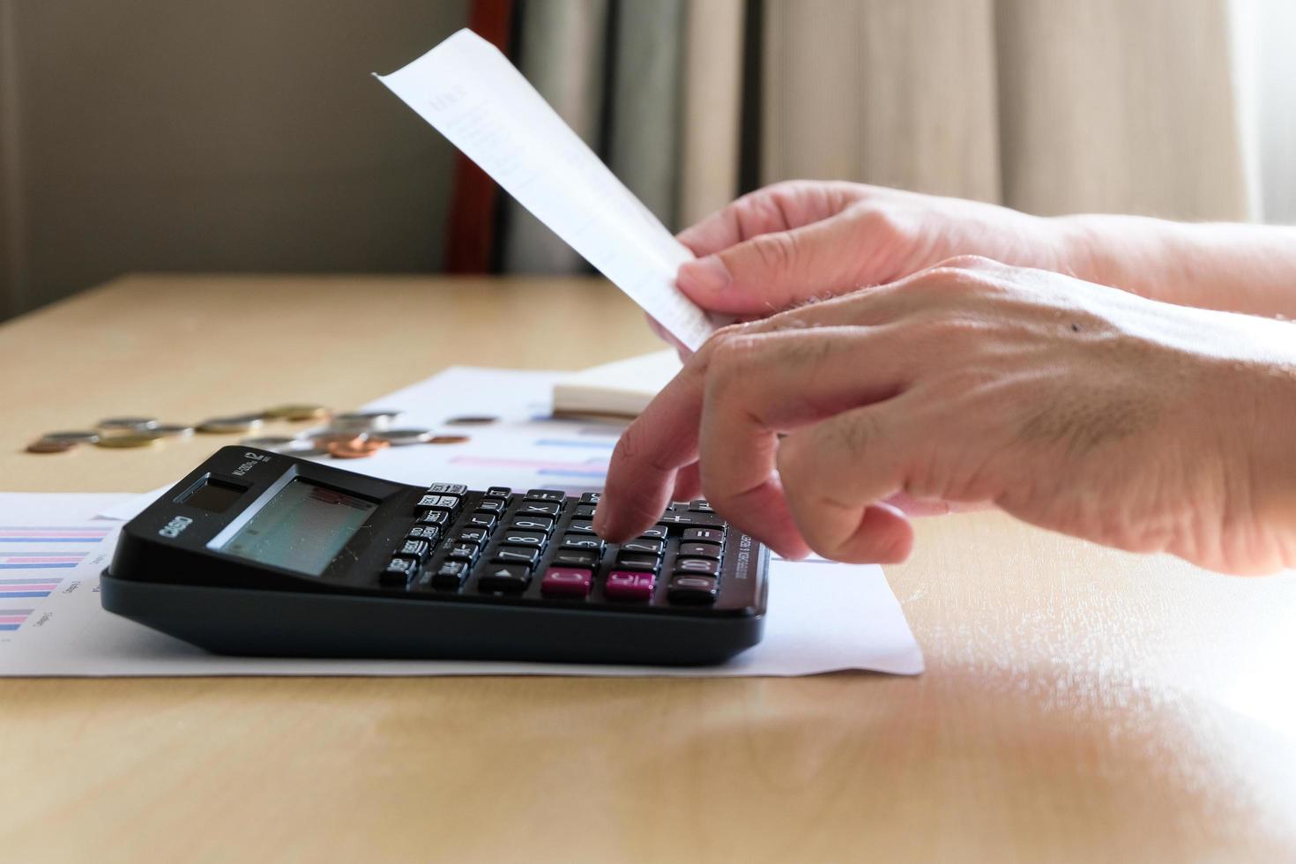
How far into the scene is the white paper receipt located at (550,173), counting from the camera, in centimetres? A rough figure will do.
57 cm

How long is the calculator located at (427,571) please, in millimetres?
137 mm

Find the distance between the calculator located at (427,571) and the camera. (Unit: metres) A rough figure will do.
0.45 m

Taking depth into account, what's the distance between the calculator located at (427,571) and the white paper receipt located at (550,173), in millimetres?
162 mm

